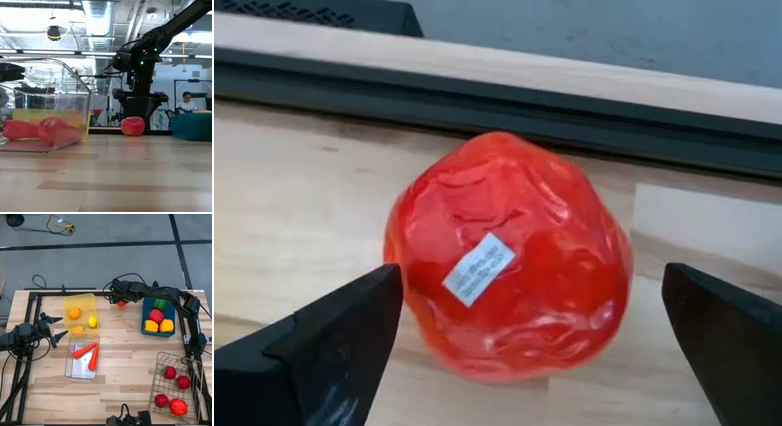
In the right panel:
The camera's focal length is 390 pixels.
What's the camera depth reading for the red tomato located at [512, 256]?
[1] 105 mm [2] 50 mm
[1]

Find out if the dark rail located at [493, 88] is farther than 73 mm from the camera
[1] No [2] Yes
[2]

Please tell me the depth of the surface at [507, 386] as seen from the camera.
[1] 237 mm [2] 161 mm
[2]

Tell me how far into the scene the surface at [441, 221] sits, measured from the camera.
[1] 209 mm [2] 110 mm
[2]

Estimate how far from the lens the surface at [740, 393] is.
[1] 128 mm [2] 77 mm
[2]

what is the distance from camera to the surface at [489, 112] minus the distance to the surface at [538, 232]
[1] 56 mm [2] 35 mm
[1]

